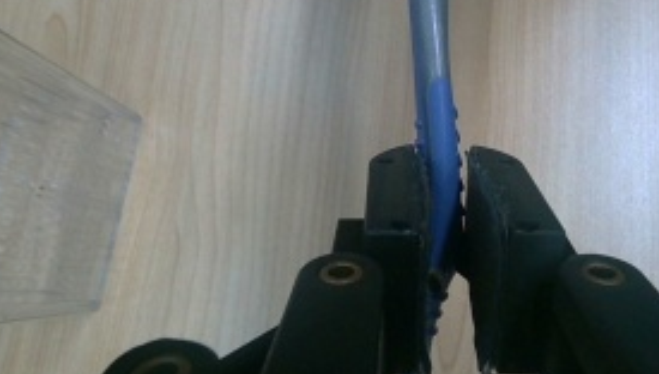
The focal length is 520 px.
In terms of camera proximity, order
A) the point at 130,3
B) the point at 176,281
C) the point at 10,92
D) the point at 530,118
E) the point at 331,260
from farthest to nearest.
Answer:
the point at 130,3, the point at 176,281, the point at 530,118, the point at 10,92, the point at 331,260

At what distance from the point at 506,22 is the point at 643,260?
12.0 cm

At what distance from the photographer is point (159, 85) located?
274mm

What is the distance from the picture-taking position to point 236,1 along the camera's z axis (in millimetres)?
271

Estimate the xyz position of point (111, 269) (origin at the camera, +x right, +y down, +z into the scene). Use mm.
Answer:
(-102, 39, 261)

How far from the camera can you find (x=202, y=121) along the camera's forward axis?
263 mm

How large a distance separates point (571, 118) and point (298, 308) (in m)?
0.189

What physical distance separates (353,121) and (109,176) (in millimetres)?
116

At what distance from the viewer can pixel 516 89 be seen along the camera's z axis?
22.3 cm

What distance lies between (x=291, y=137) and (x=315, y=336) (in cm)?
19.2

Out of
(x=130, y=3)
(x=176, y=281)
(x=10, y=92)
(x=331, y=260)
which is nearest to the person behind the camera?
(x=331, y=260)

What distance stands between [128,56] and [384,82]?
0.450ft

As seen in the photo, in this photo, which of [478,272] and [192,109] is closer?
[478,272]

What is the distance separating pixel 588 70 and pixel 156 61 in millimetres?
211

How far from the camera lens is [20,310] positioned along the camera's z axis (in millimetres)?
213

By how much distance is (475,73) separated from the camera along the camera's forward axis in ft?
0.755

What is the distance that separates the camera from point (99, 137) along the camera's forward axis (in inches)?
9.64

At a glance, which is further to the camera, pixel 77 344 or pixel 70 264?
pixel 77 344

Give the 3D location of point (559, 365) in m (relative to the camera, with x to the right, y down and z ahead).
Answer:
(0.033, 0.025, 0.071)

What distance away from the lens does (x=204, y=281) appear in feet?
0.810

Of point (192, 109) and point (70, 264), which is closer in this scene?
point (70, 264)

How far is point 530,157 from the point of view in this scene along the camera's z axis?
217 mm

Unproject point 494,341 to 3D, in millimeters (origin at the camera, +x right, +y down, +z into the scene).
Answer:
(26, 24, 79)
